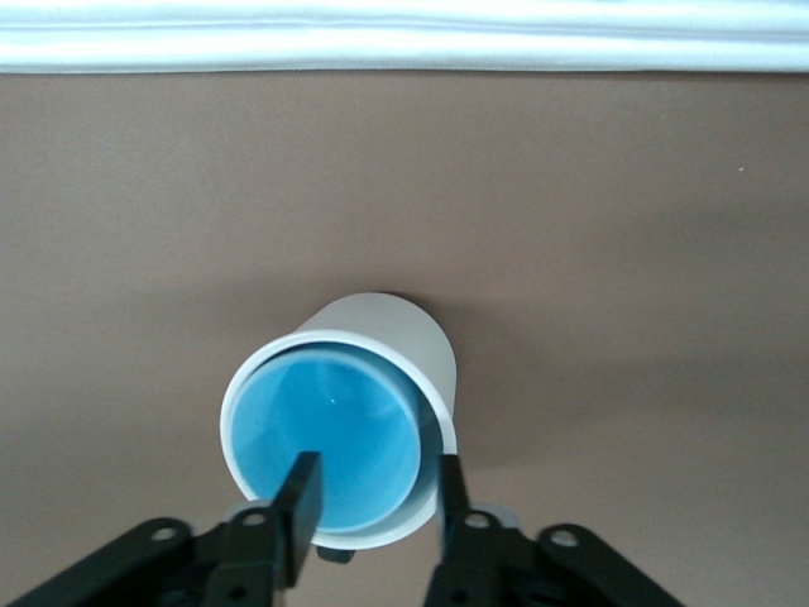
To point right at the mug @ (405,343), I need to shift 0.9 centimetres to the right and 4.7 centimetres up.
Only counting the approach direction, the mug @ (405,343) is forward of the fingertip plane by 2.4 centimetres.
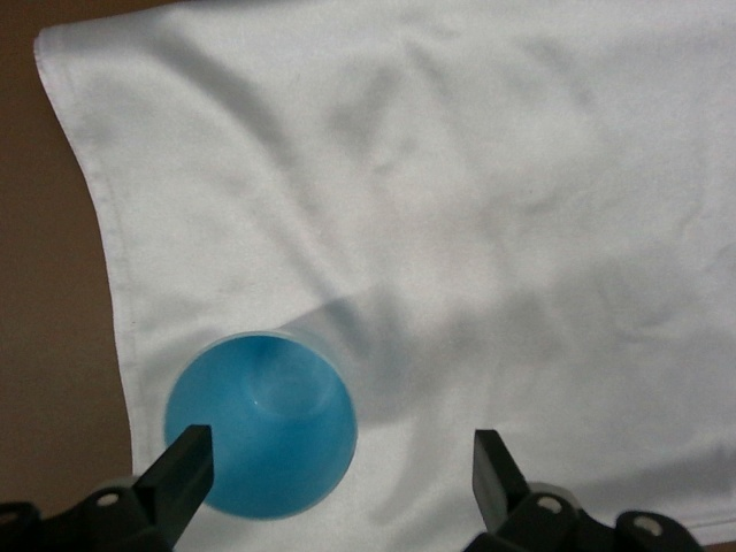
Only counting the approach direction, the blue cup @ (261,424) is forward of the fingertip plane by 8.0 centimetres.
